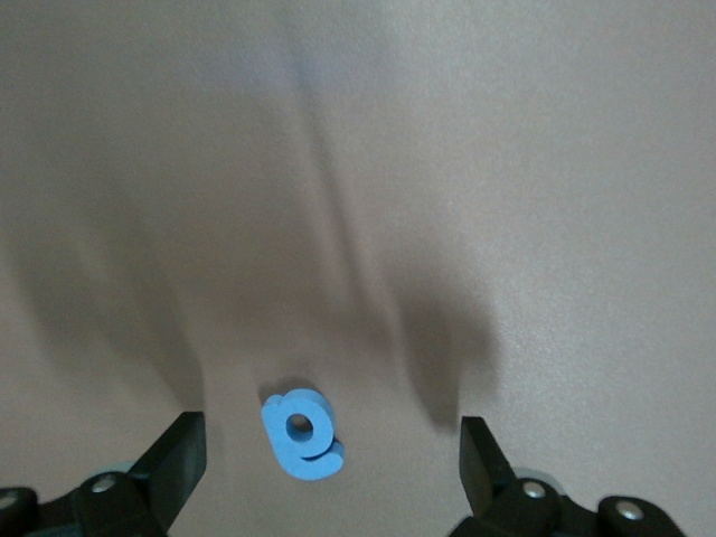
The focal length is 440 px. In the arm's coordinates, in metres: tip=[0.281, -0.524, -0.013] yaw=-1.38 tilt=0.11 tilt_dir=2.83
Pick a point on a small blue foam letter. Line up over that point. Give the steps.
Small blue foam letter: pixel (311, 455)
Spot straight below the gripper: (334, 437)
Gap right in the image: about -0.007 m
Gap up in the image: about -0.001 m
Image right, in the arm's axes = (cos(yaw), sin(yaw)) = (cos(-1.38), sin(-1.38)) = (0.190, -0.982)
Image up, in the arm's axes = (-sin(yaw), cos(yaw)) = (0.982, 0.190)
Move = gap right * image right + gap up * image up = -0.007 * (0.190, -0.982) + (-0.001) * (0.982, 0.190) = (-0.002, 0.007) m
Target = tip + move = (0.281, -0.524) + (-0.002, 0.007) = (0.279, -0.517) m
Distance to move = sqrt((-0.002)^2 + 0.007^2) = 0.007 m
Lined up before the move (within 0.02 m)? 0.007 < 0.02, so yes
